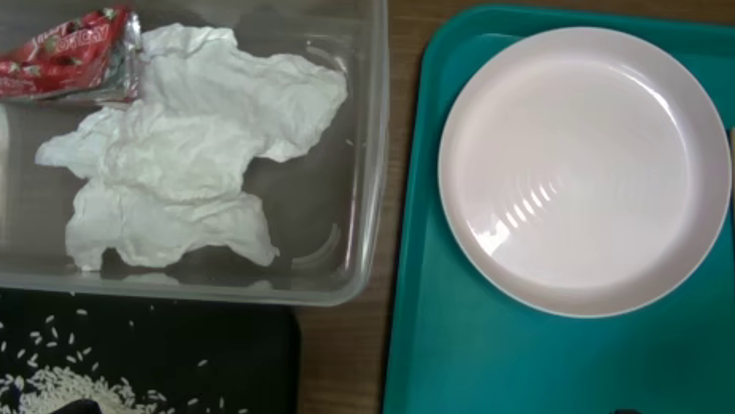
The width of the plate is 18.7 cm.
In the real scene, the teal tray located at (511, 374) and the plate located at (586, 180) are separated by 14.0 cm, point to point.
